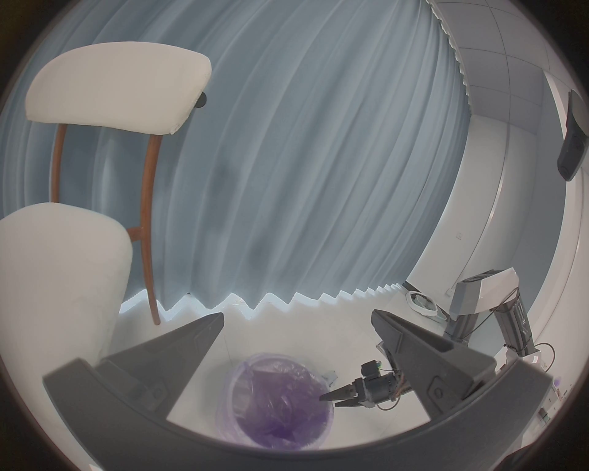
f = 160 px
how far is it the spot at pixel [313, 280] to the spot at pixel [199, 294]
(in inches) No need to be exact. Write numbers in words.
twenty-four inches
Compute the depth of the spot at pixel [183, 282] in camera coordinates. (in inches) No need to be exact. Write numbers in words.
twenty-one inches
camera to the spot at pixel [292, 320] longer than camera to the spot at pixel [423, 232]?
nope
